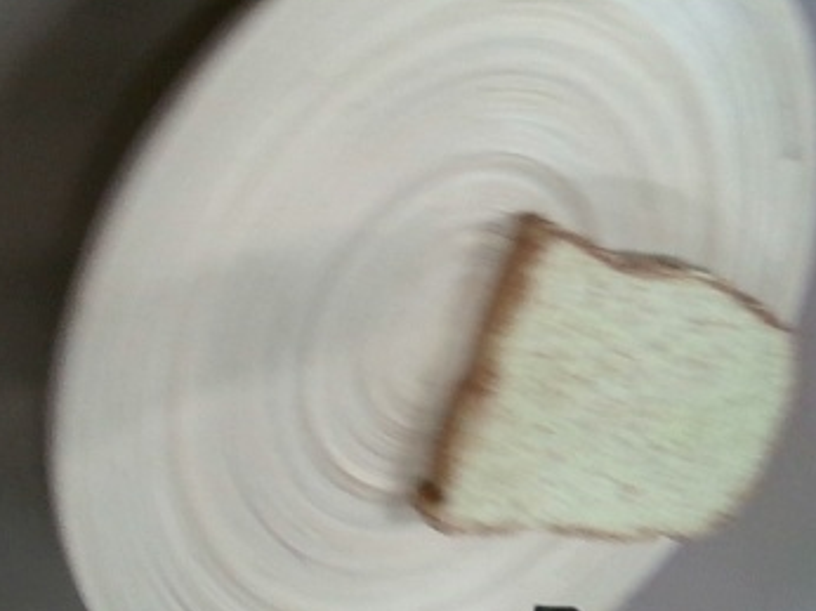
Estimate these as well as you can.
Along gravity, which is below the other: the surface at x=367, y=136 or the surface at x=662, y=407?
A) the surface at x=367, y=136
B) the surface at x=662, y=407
A

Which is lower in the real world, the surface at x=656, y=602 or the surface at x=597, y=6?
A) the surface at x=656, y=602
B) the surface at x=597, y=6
A

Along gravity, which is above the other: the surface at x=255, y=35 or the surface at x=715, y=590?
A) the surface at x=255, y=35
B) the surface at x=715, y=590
A

